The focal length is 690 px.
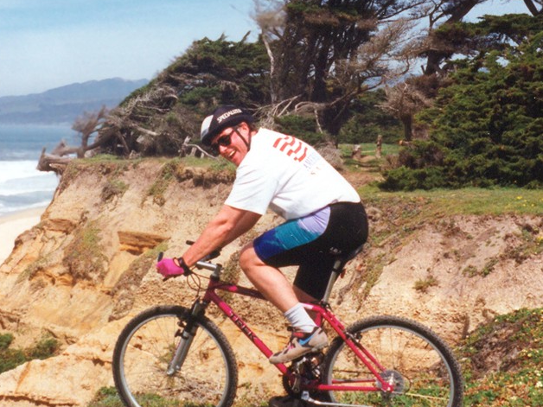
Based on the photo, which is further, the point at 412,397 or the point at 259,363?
the point at 259,363

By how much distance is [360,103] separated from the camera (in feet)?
75.5

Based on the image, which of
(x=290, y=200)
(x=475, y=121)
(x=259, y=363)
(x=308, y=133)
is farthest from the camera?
(x=308, y=133)

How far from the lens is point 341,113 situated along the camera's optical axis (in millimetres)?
20550

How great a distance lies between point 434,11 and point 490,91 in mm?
7836

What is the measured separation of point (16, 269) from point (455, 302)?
12.1 metres

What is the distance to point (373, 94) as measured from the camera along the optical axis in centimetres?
2059

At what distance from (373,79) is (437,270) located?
10.8 m

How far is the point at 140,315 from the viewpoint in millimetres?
5091

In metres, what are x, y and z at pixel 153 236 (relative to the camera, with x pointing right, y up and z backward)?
(-2.55, -0.71, -14.79)

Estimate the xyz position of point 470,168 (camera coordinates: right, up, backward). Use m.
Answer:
(3.32, 0.59, -11.94)

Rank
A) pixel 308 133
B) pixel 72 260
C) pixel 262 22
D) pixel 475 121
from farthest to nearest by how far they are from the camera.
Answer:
pixel 262 22 > pixel 308 133 > pixel 72 260 > pixel 475 121

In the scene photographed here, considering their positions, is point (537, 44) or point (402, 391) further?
point (537, 44)

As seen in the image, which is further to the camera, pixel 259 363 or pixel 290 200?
pixel 259 363

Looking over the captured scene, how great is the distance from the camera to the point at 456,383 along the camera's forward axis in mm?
4502

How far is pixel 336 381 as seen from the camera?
4879 millimetres

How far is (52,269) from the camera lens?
15666 millimetres

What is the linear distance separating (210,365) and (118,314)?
21.1ft

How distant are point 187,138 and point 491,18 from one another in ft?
31.5

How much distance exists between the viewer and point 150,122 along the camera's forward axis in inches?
959

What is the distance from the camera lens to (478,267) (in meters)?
8.69

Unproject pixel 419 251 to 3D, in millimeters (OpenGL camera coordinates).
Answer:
(1943, -623, -9356)

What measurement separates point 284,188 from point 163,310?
1413mm
